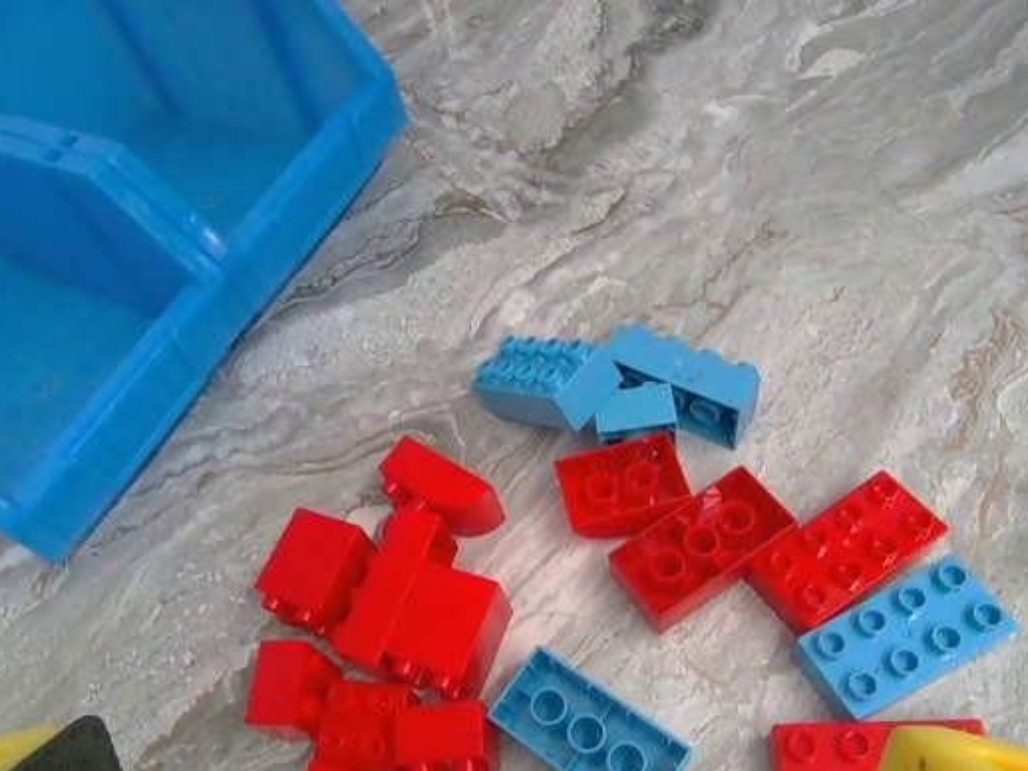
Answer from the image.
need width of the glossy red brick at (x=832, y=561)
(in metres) About 0.033 m
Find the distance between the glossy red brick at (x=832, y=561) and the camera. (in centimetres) About 28.0 cm
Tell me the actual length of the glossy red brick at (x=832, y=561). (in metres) About 0.067 m
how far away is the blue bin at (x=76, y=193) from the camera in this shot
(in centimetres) About 35.3 cm
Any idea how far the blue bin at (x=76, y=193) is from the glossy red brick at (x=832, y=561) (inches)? About 14.0 in
